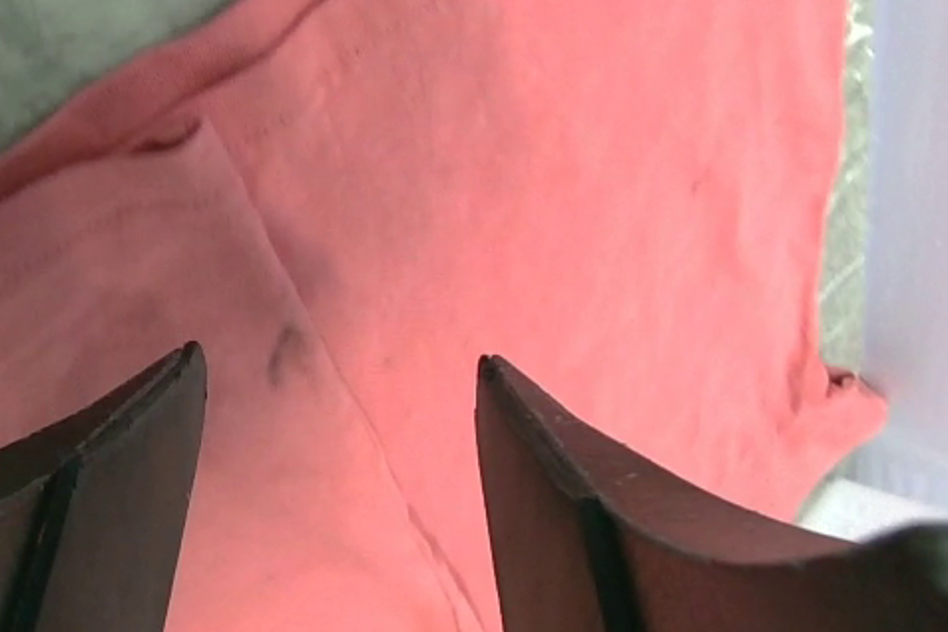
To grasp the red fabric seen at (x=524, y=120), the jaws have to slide right.
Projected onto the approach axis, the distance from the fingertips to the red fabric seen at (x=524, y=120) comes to 9 centimetres.
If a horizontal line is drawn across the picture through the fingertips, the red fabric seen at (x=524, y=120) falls above it.
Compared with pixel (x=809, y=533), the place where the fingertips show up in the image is higher.
